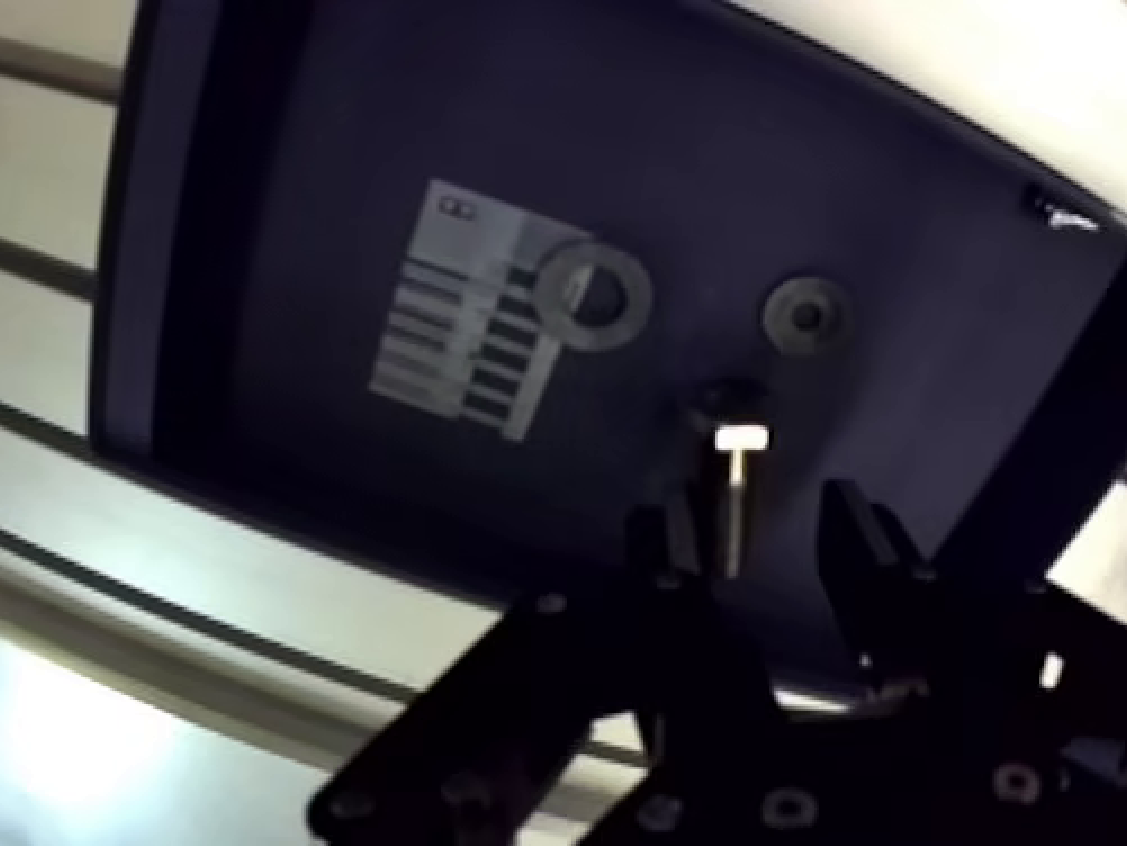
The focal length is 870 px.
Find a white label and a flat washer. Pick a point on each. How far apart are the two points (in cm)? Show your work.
White label: at (460, 338), depth ≈ 17.6 cm
Flat washer: at (592, 289), depth ≈ 16.9 cm
Gap across the image ≈ 2.9 cm
Depth gap = 17.6 - 16.9 = 0.7 cm
Distance = √(gap across the image² + depth gap²) = √(2.9² + 0.7²) = 3.0 cm
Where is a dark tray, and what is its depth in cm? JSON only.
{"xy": [311, 201], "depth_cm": 16.1}
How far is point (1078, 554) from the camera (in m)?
0.211
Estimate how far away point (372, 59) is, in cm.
14.7
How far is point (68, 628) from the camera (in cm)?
23.6
